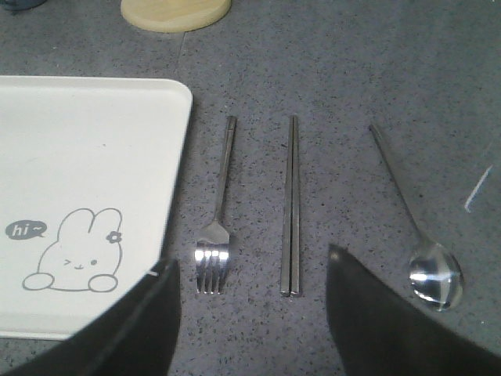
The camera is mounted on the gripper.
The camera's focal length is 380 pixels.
Along the gripper's pointing direction, the fork at pixel (218, 228) lies ahead of the fingertips by 16.7 cm.
The depth at the chopsticks at pixel (293, 204) is 31.7 cm.
Measured from the fingertips, the spoon at pixel (418, 234) is 22.3 cm away.
